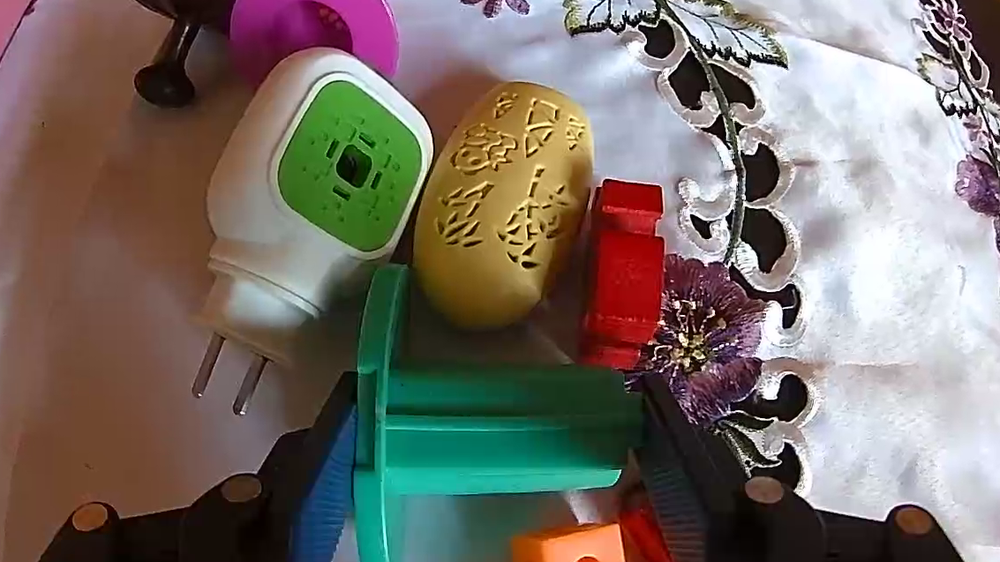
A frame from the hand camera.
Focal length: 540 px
Find which of the red notched block and the white embroidered tablecloth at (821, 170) lies farther from the camera.
the white embroidered tablecloth
The green spool or the yellow carved oval case: which one is farther away from the camera?
the yellow carved oval case
i wonder if the yellow carved oval case is wider than 2 cm
True or false?
true
